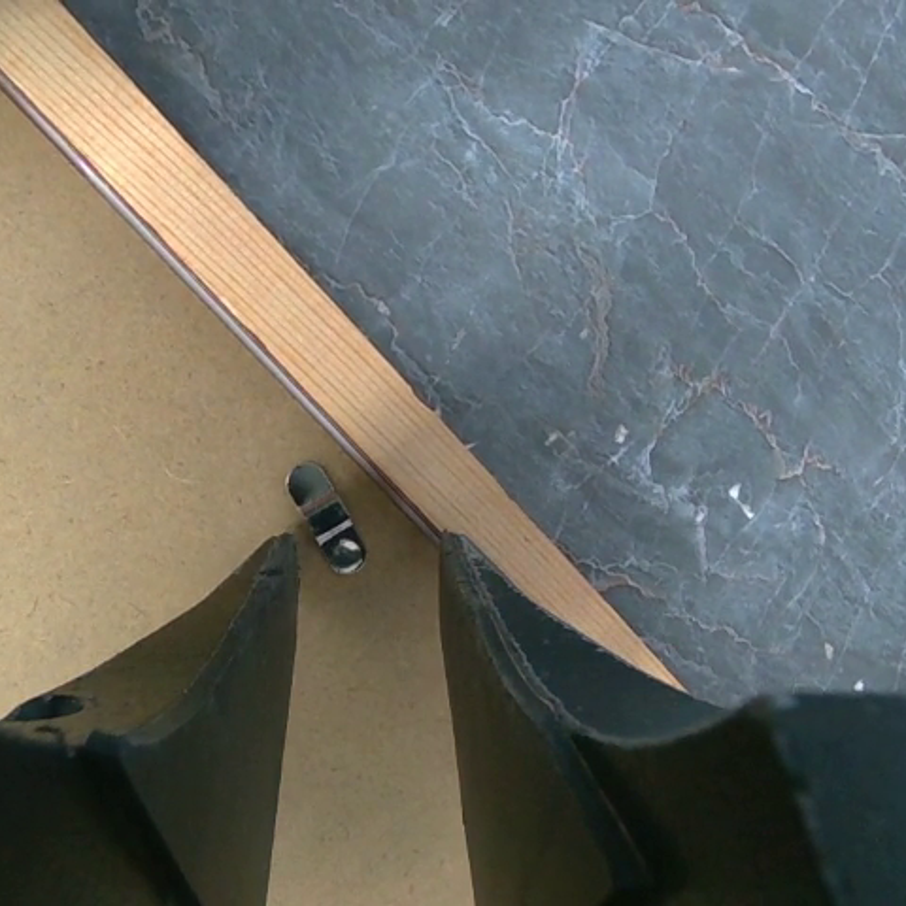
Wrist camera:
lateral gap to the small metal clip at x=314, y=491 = left 1.0 centimetres
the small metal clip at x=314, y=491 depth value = 15.2 centimetres
